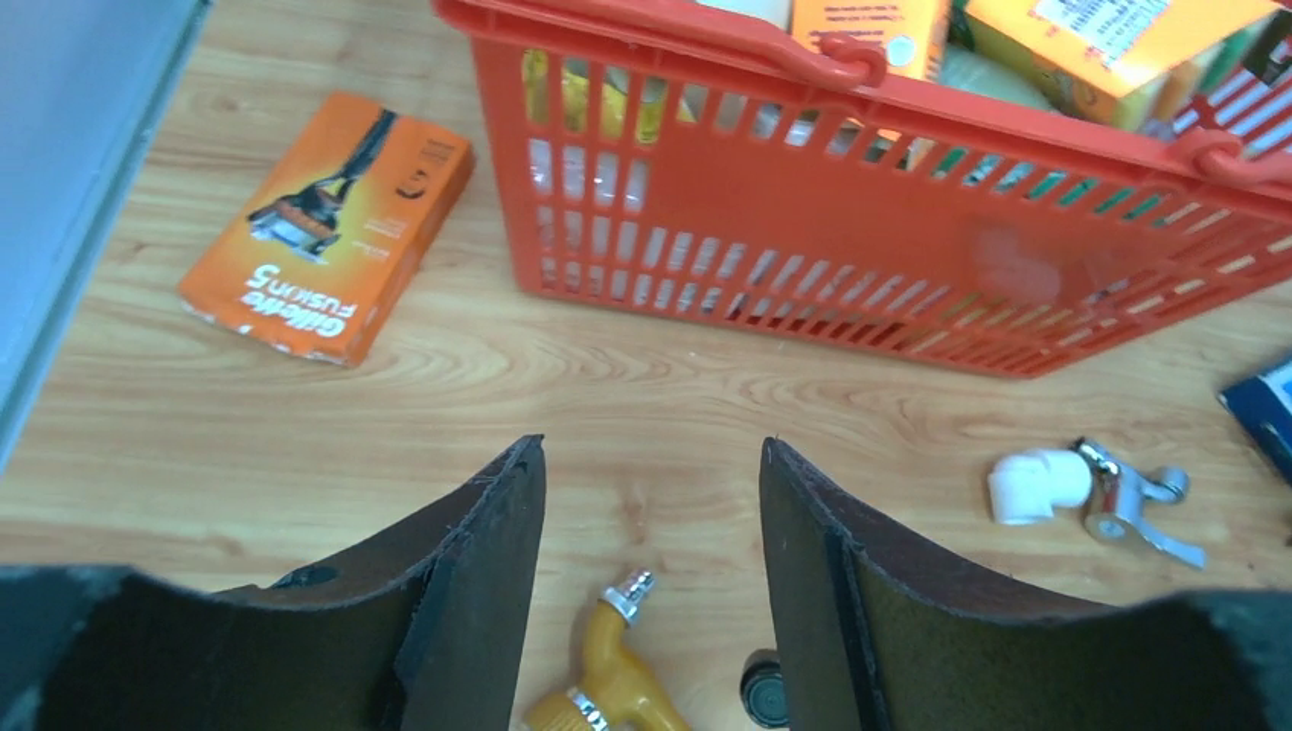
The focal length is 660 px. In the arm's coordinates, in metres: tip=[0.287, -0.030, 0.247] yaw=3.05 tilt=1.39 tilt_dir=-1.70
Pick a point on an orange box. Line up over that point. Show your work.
Orange box: at (297, 280)
Spot straight below the gripper: (570, 608)
Gap right in the picture ≈ -0.171 m
Gap up in the picture ≈ 0.170 m
Picture right, in the arm's axes = (cos(yaw), sin(yaw)) = (cos(3.05), sin(3.05)) = (-0.996, 0.091)
Picture up, in the arm's axes = (-sin(yaw), cos(yaw)) = (-0.091, -0.996)
Move = gap right × picture right + gap up × picture up = -0.171 × (-0.996, 0.091) + 0.170 × (-0.091, -0.996) = (0.155, -0.185) m
Target = tip + move = (0.287, -0.030) + (0.155, -0.185) = (0.442, -0.215) m
Distance to move = √(0.155² + (-0.185)²) = 0.241 m
Lined up to begin with (within 0.02 m)? 0.241 ≥ 0.02, so no
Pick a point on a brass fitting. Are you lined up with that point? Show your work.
Brass fitting: at (616, 696)
Spot straight below the gripper: (570, 608)
Gap right in the picture ≈ 0.022 m
Gap up in the picture ≈ -0.044 m
Picture right, in the arm's axes = (cos(yaw), sin(yaw)) = (cos(3.05), sin(3.05)) = (-0.996, 0.091)
Picture up, in the arm's axes = (-sin(yaw), cos(yaw)) = (-0.091, -0.996)
Move = gap right × picture right + gap up × picture up = 0.022 × (-0.996, 0.091) + (-0.044) × (-0.091, -0.996) = (-0.018, 0.046) m
Target = tip + move = (0.287, -0.030) + (-0.018, 0.046) = (0.269, 0.016) m
Distance to move = √((-0.018)² + 0.046²) = 0.049 m
Lined up (within 0.02 m)? 0.049 ≥ 0.02, so no
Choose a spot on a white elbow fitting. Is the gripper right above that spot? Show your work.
White elbow fitting: at (1042, 480)
Spot straight below the gripper: (570, 608)
Gap right in the picture ≈ 0.288 m
Gap up in the picture ≈ 0.080 m
Picture right, in the arm's axes = (cos(yaw), sin(yaw)) = (cos(3.05), sin(3.05)) = (-0.996, 0.091)
Picture up, in the arm's axes = (-sin(yaw), cos(yaw)) = (-0.091, -0.996)
Move = gap right × picture right + gap up × picture up = 0.288 × (-0.996, 0.091) + 0.080 × (-0.091, -0.996) = (-0.294, -0.053) m
Target = tip + move = (0.287, -0.030) + (-0.294, -0.053) = (-0.007, -0.083) m
Distance to move = √((-0.294)² + (-0.053)²) = 0.299 m
Lined up (within 0.02 m)? 0.299 ≥ 0.02, so no
